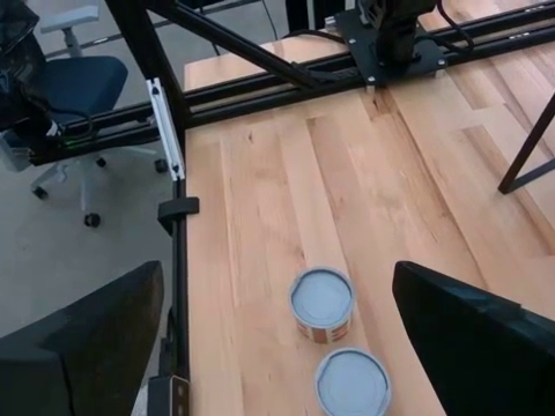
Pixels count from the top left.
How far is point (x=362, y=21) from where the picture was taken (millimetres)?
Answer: ~668 mm
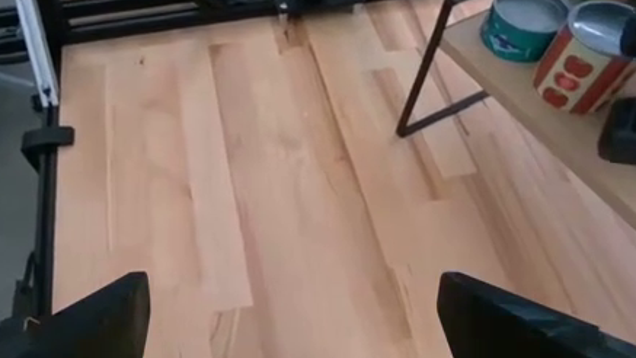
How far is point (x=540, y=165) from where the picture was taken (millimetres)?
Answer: ~572 mm
